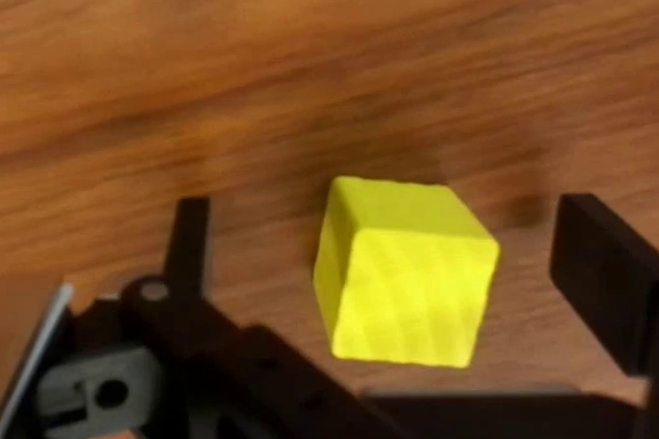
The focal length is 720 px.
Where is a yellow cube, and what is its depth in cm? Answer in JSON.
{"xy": [409, 251], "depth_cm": 12.9}
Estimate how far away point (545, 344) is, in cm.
17.4
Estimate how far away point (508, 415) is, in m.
0.093
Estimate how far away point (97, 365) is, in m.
0.111
